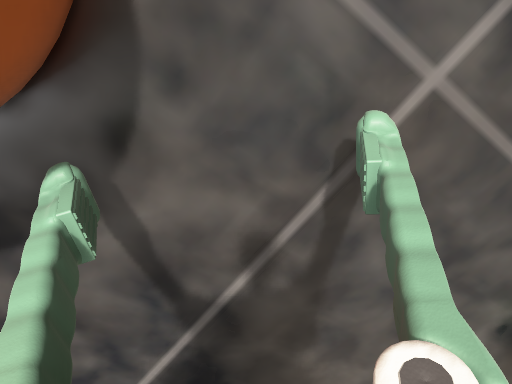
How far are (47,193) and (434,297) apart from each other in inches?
5.75

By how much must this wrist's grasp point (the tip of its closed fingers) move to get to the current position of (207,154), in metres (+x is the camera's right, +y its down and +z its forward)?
(-0.011, -0.008, 0.028)

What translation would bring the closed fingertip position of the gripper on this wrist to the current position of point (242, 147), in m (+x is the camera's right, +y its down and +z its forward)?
(0.008, -0.012, 0.028)

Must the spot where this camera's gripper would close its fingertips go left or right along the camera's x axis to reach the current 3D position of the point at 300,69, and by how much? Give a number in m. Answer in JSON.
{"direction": "right", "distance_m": 0.038}

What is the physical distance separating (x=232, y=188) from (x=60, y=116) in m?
0.097

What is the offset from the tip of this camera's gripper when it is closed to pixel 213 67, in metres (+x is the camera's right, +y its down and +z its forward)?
(-0.005, -0.048, 0.004)

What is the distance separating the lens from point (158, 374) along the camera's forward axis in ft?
1.011

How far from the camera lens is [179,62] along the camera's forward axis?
0.177 m

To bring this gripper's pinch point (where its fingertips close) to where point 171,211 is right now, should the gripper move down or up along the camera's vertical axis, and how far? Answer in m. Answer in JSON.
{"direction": "down", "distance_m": 0.024}

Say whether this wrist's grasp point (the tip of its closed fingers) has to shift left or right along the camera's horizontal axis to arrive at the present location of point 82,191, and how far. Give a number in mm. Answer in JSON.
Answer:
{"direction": "left", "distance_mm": 61}

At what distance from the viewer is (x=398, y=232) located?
10.5cm

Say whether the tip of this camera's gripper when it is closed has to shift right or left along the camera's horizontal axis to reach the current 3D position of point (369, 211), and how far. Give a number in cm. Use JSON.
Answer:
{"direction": "right", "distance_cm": 6.1}

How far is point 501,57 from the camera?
18.9 centimetres

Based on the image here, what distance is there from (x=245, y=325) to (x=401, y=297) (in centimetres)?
21.3

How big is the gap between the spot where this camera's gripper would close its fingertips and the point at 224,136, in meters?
0.029

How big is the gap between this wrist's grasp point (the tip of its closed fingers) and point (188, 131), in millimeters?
35

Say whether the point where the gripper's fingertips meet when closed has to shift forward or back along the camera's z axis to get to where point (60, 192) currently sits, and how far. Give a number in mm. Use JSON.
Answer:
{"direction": "back", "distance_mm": 26}

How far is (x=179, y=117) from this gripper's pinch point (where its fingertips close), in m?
0.039

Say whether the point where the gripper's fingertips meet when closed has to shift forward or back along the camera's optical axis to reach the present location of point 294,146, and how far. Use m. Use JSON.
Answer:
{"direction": "forward", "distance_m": 0.030}

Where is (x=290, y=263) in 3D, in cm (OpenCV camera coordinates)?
(2.4, 4.9, 25.3)
